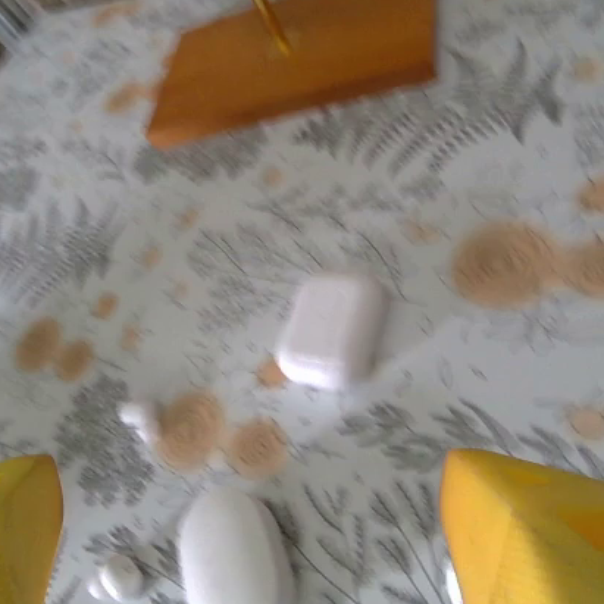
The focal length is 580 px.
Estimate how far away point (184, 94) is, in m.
0.434
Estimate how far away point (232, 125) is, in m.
0.406
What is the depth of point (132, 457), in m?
0.303
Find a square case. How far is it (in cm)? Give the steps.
Position in the image: (331, 329)
Endpoints: (311, 387), (354, 273)
Apparent size = sqrt((354 - 311)**2 + (387 - 273)**2) = 122 px
True size ~ 5.7 cm
Distance from the camera = focal length * true size / apparent size = 580 * 5.7 / 122 = 27.1 cm
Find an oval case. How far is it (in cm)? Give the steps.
Position in the image: (234, 554)
Endpoints: (178, 551), (285, 551)
Apparent size = 285 - 178 = 107 px
True size ~ 4.5 cm
Distance from the camera = focal length * true size / apparent size = 580 * 4.5 / 107 = 24.4 cm
